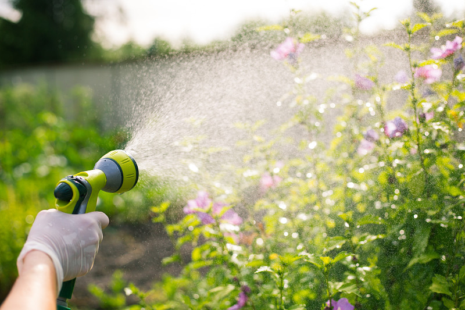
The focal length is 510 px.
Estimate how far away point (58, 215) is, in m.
0.636
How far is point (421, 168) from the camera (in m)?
0.702
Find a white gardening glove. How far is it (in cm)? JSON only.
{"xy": [66, 241], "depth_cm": 62.3}
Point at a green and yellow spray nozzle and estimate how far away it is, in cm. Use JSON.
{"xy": [88, 190], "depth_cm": 65.6}
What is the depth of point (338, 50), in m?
0.799
